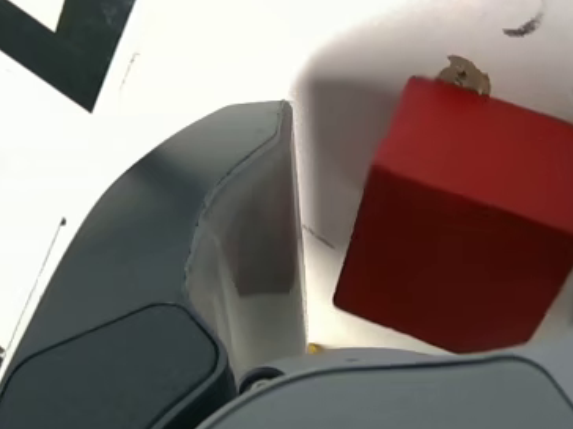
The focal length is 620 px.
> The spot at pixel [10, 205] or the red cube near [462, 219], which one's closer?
the red cube near [462, 219]
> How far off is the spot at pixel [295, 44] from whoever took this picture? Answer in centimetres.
14.5 centimetres
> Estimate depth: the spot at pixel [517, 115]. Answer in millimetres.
130 millimetres
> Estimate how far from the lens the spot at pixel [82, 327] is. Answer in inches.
3.0 inches
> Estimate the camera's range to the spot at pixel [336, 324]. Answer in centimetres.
19.9 centimetres
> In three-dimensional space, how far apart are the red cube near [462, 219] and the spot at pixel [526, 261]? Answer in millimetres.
14 millimetres
